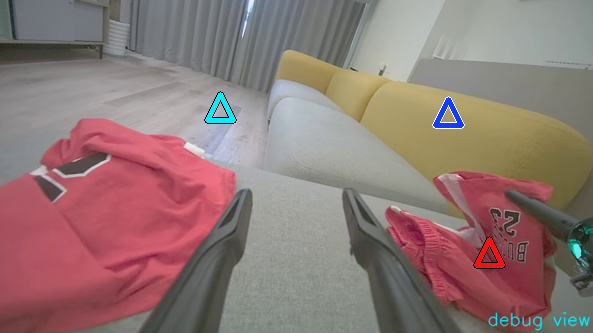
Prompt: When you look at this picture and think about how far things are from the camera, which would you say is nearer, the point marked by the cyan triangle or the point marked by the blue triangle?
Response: It looks like the point marked by the blue triangle is nearer.

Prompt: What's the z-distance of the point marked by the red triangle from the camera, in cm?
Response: About 28 centimetres.

